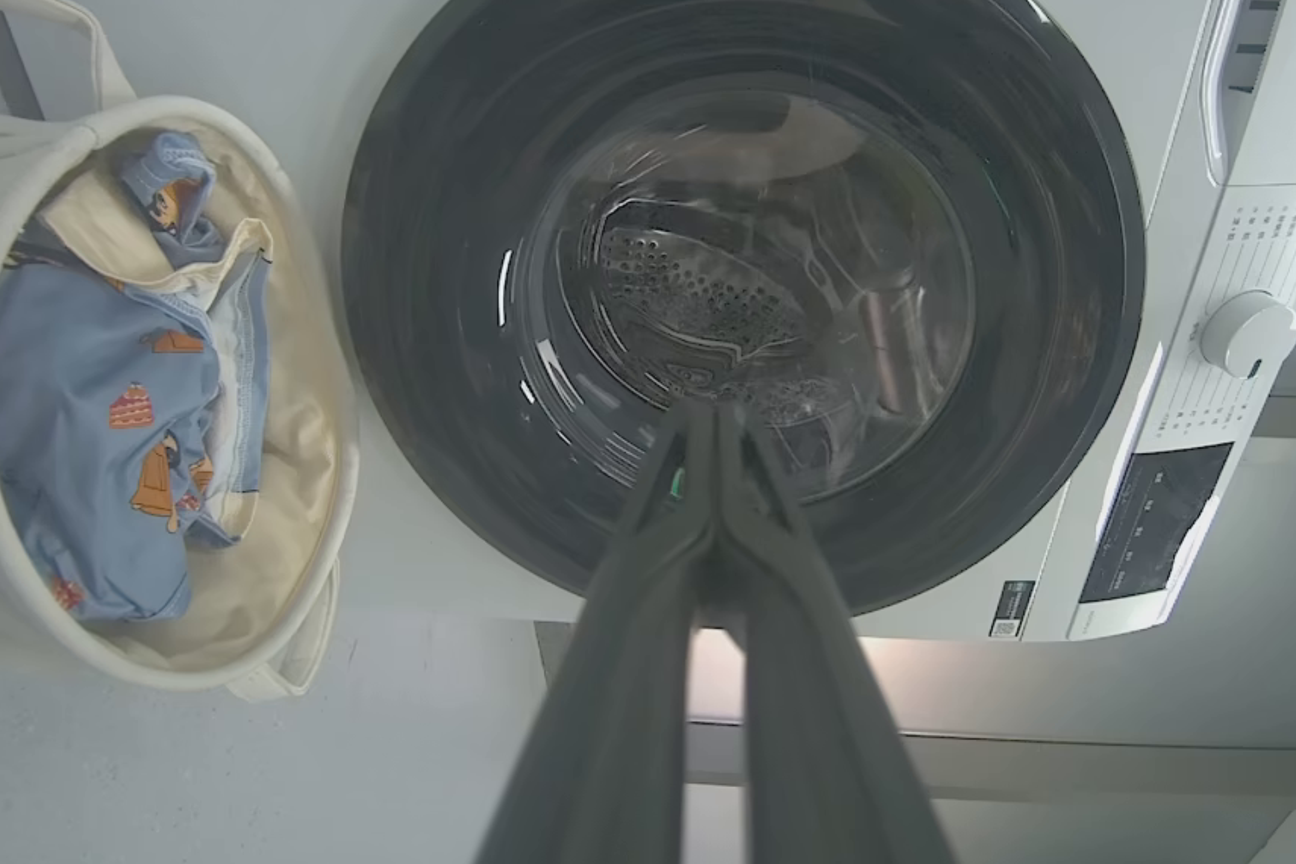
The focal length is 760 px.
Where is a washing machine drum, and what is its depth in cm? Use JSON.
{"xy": [743, 184], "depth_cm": 49.2}
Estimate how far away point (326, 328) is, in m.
0.494
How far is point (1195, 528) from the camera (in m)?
0.571
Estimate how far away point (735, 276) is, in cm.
52.8
